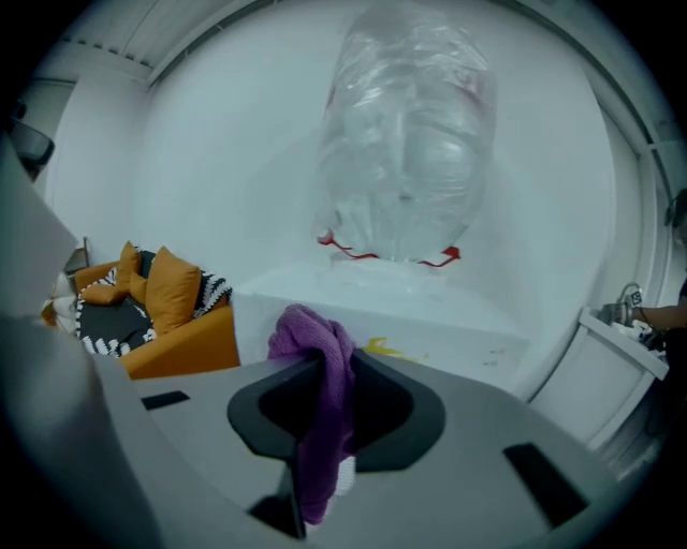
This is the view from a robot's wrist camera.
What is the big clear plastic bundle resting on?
a white box-like stand
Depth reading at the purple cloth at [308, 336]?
~0.098 m
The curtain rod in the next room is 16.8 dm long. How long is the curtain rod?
16.8 dm
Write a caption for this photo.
A gripper holds a purple cloth in a white room with an orange sofa.
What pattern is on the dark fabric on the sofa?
black and white stripes
